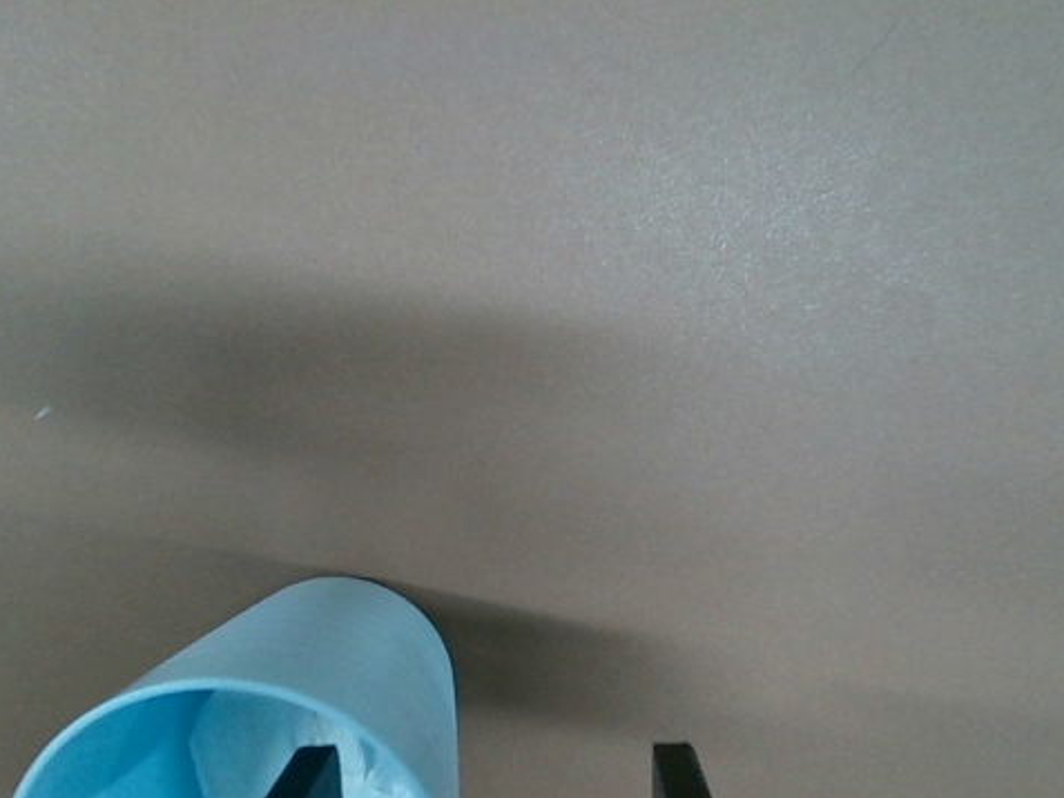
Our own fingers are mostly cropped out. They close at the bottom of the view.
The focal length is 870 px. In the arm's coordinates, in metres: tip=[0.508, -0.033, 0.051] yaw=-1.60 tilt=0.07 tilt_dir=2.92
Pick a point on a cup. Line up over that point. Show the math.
Cup: pixel (389, 678)
Where the gripper would land: (512, 657)
Gap right in the image ~ -0.022 m
Gap up in the image ~ 0.018 m, ignoring height (the point only appears below the landing spot because of the viewpoint)
Image right, in the arm's axes = (cos(yaw), sin(yaw)) = (cos(-1.60), sin(-1.60)) = (-0.029, -1.000)
Image up, in the arm's axes = (-sin(yaw), cos(yaw)) = (1.000, -0.029)
Move = gap right * image right + gap up * image up = -0.022 * (-0.029, -1.000) + 0.018 * (1.000, -0.029) = (0.019, 0.021) m
New position = tip + move = (0.508, -0.033) + (0.019, 0.021) = (0.527, -0.012) m
Length of the move = sqrt(0.019**2 + 0.021**2) = 0.028 m
Lined up before moving (within 0.02 m)? 0.028 >= 0.02, so no
